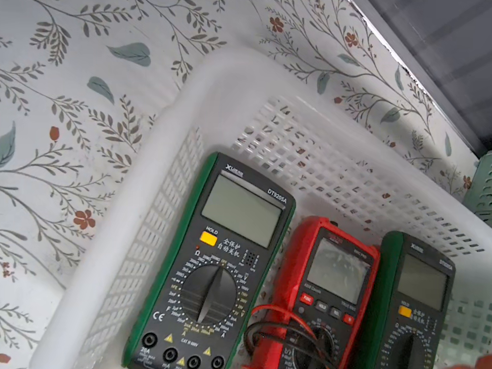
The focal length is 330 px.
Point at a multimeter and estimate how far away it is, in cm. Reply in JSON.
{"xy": [183, 343], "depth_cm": 25.0}
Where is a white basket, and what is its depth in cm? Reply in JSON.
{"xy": [245, 110], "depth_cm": 24.1}
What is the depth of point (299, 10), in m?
0.347
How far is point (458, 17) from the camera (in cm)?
37.8
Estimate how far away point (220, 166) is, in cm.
26.7
